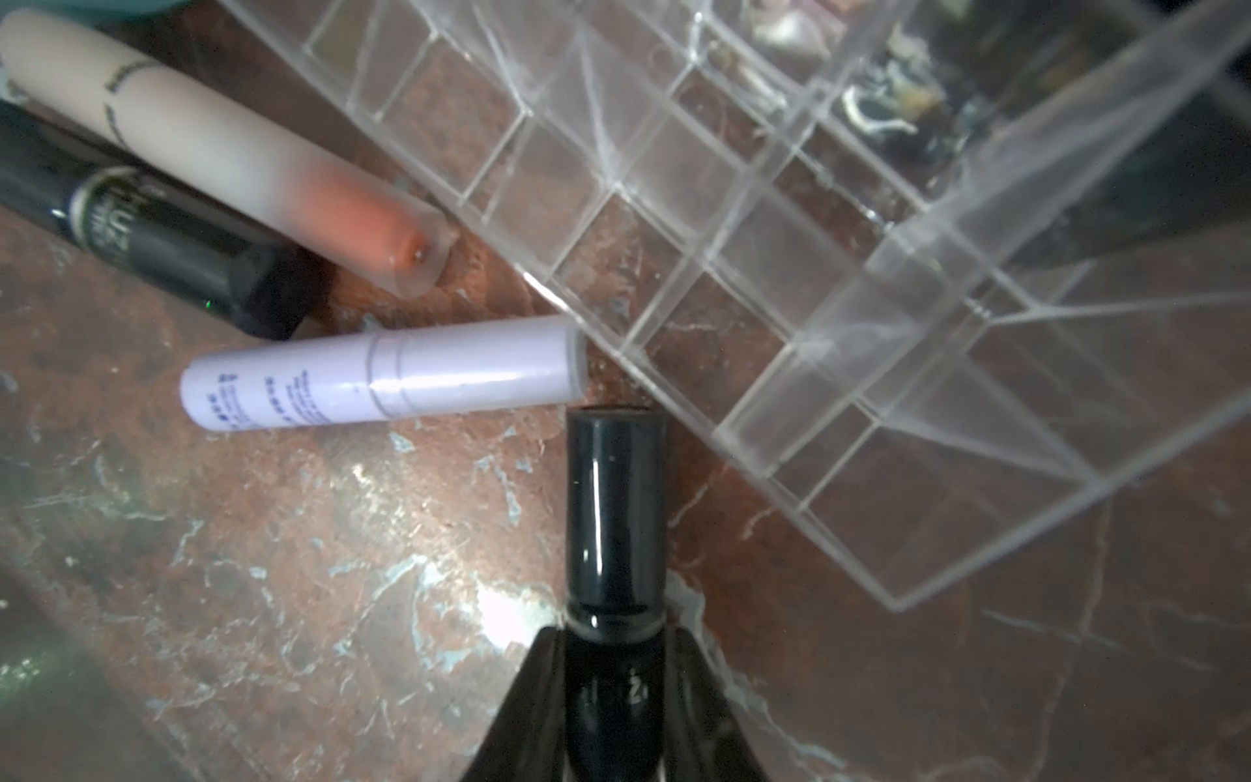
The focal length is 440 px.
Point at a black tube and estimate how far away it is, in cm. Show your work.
Location: (155, 224)
Edges: (124, 270), (169, 181)
Size in pixels = sqrt((169 - 124)^2 + (270 - 181)^2) = 100 px
Real size ≈ 1.9 cm
Depth = focal length * real size / size in pixels = 440 * 1.9 / 100 = 8.4 cm
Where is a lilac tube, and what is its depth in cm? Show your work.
Location: (386, 380)
Edges: (179, 395), (585, 357)
Size in pixels = sqrt((585 - 179)^2 + (395 - 357)^2) = 408 px
Real size ≈ 8.2 cm
Depth = focal length * real size / size in pixels = 440 * 8.2 / 408 = 8.8 cm
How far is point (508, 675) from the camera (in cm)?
10.3
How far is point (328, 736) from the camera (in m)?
0.110
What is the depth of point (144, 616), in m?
0.113
